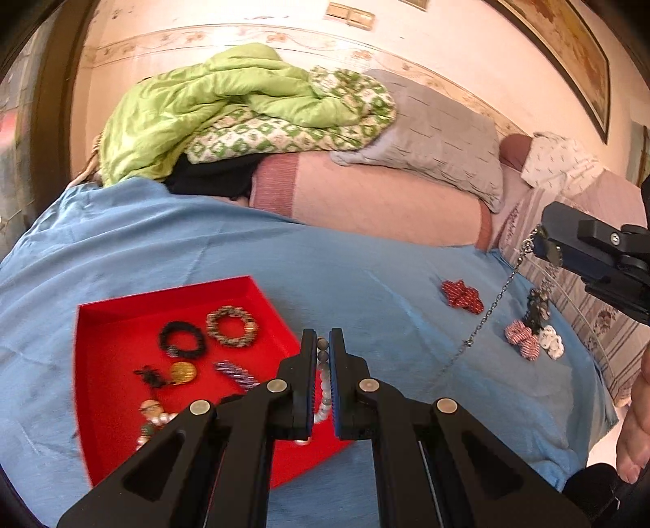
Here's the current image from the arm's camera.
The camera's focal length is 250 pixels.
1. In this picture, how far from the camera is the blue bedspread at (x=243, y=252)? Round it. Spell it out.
Forty-three centimetres
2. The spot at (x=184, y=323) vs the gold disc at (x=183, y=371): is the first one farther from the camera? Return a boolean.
True
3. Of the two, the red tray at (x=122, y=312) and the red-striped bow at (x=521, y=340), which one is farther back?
The red-striped bow
